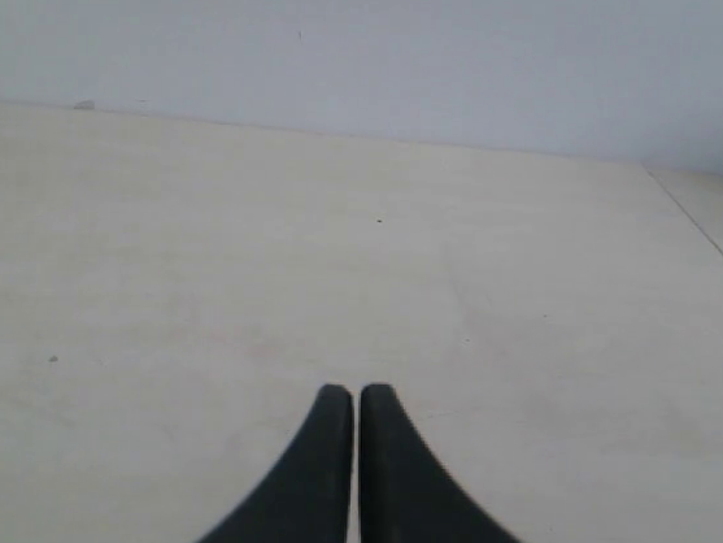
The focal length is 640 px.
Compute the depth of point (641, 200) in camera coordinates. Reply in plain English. Point (641, 200) has a depth from the camera of 64.1 centimeters.
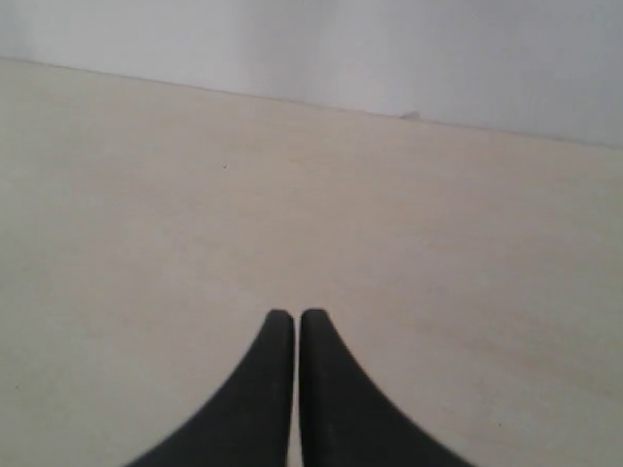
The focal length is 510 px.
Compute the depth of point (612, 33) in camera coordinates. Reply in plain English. Point (612, 33) has a depth from the camera of 37.8 centimeters.
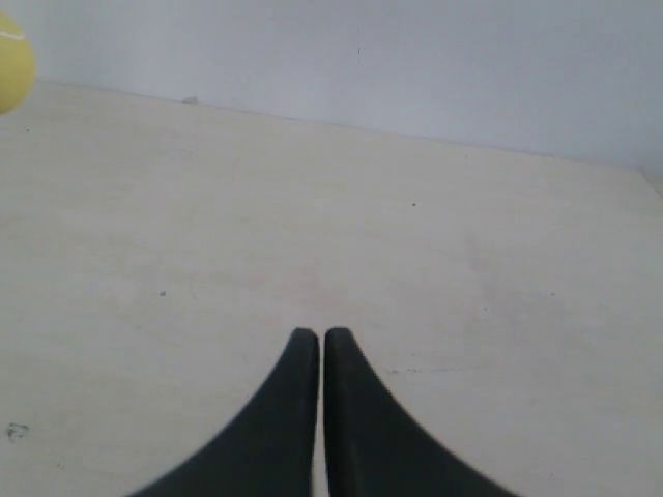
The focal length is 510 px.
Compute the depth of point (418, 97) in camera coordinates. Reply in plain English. Point (418, 97) has a depth from the camera of 63.9 centimeters.
